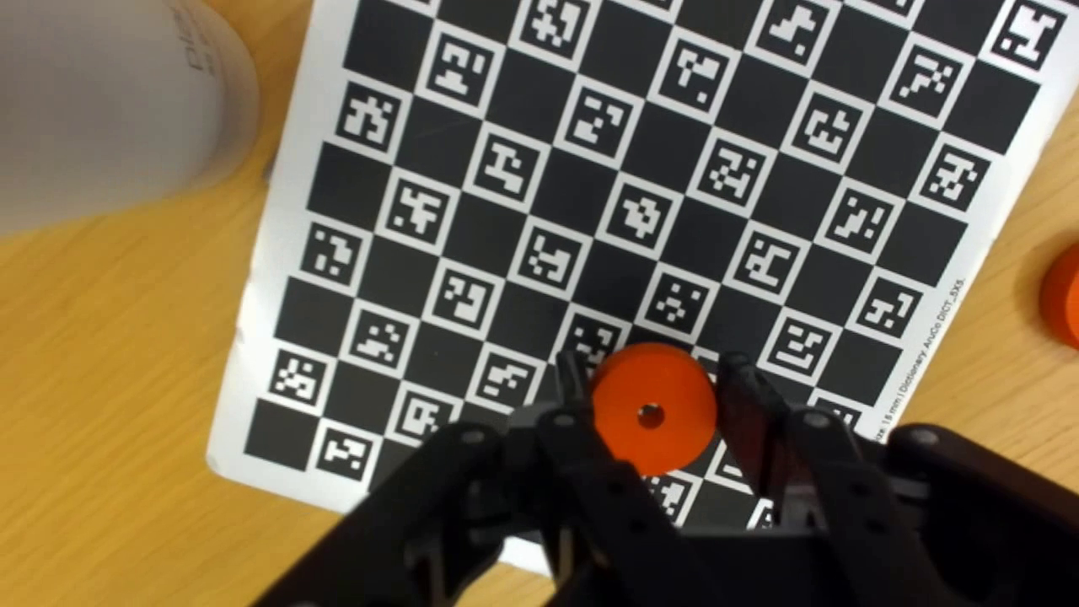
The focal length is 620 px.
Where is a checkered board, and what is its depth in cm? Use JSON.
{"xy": [590, 175], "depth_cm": 17.3}
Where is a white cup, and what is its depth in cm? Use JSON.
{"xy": [129, 85], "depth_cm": 12.3}
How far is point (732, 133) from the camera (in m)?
0.171
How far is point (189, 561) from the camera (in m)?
0.228
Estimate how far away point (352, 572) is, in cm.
8.5
